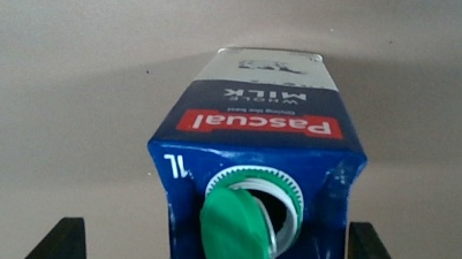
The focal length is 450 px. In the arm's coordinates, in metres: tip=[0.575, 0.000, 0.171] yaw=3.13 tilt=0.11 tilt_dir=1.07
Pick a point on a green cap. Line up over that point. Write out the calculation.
Green cap: at (235, 234)
Going straight down, the gripper lands at: (217, 246)
Offset right in the image ≈ 0.010 m
Offset up in the image ≈ 0.023 m
Image right, in the arm's axes = (cos(yaw), sin(yaw)) = (cos(3.13), sin(3.13)) = (-1.000, 0.012)
Image up, in the arm's axes = (-sin(yaw), cos(yaw)) = (-0.012, -1.000)
Move = offset right × image right + offset up × image up = 0.010 × (-1.000, 0.012) + 0.023 × (-0.012, -1.000) = (-0.010, -0.023) m
New position = tip + move = (0.575, 0.000) + (-0.010, -0.023) = (0.565, -0.023) m
Length of the move = √((-0.010)² + (-0.023)²) = 0.025 m
Lined up before moving (within 0.02 m)? 0.025 ≥ 0.02, so no
